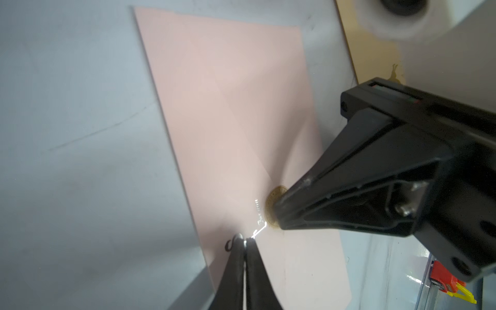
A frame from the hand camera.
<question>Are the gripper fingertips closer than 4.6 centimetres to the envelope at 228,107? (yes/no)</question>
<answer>no</answer>
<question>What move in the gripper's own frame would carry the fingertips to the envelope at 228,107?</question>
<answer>left 1.0 centimetres; up 6.5 centimetres; forward 3.3 centimetres</answer>
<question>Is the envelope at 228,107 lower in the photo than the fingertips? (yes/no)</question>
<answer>no</answer>
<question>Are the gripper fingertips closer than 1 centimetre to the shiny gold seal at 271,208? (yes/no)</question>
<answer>no</answer>
